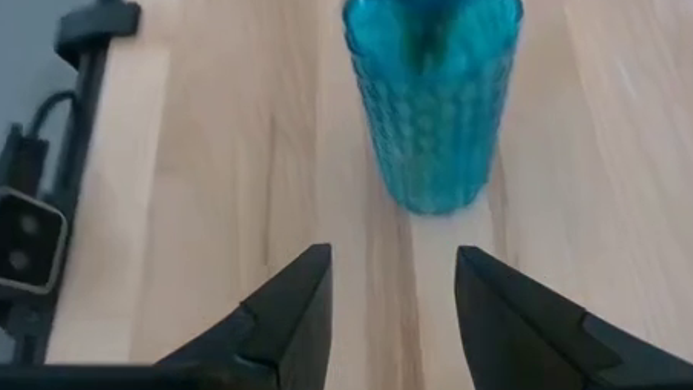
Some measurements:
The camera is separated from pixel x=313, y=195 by 253mm.
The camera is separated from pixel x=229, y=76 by 291mm.
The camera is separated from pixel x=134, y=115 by 292mm.
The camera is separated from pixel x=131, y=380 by 35mm.
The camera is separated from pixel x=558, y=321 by 71mm.
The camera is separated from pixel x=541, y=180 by 236mm.
